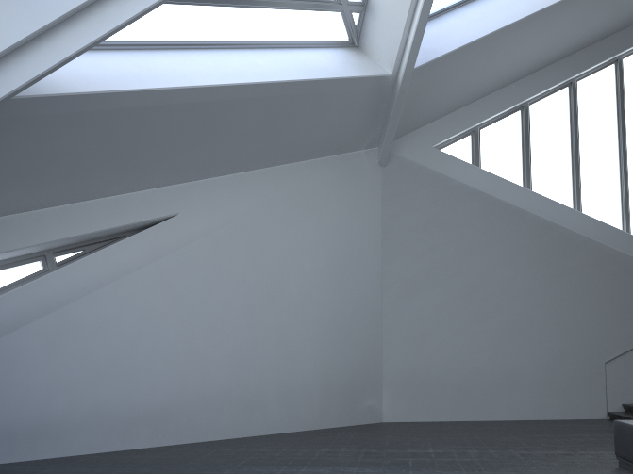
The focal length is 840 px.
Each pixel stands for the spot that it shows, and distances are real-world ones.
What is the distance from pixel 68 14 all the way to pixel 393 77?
8382mm

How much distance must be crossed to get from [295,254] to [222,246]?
200cm

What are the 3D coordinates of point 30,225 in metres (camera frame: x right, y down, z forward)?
(-3.92, -0.15, 11.67)

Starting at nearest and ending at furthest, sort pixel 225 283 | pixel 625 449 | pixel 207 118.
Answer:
1. pixel 625 449
2. pixel 207 118
3. pixel 225 283

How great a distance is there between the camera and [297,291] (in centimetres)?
1578

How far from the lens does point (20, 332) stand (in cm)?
1108

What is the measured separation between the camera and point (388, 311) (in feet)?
59.3

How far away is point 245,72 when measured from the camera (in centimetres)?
1368

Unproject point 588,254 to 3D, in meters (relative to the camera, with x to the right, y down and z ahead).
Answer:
(6.29, 0.41, 19.14)

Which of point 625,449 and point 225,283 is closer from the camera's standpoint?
point 625,449

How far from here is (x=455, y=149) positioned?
1958cm

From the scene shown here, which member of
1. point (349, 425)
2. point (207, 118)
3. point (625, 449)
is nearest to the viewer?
point (625, 449)

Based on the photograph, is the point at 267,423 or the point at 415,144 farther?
the point at 415,144

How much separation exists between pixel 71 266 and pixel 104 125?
80.1 inches

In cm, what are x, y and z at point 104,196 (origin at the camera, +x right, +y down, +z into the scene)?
(-318, -61, 1269)

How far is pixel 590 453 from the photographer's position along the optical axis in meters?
11.6

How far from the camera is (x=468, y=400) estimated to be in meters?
18.1

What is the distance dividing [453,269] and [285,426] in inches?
221

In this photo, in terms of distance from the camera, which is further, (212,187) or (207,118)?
(212,187)

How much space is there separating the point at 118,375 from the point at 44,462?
1.78 m

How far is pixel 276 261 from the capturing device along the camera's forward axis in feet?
50.4

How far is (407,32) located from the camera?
52.4 feet

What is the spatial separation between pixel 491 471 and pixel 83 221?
6714 millimetres
